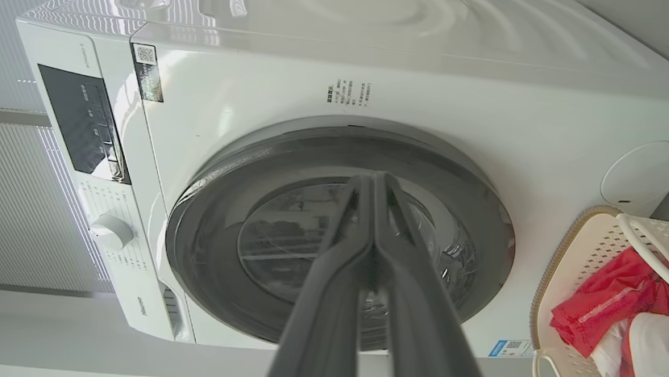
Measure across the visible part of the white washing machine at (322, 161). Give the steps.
Physical span: about 74.8 cm
Edges: (55, 128), (658, 204)
Span in pixels = sqrt((658 - 55)^2 + (204 - 128)^2) = 608 px
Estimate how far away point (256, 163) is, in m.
0.43
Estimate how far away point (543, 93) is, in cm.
43.2
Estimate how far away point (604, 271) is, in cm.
54.3
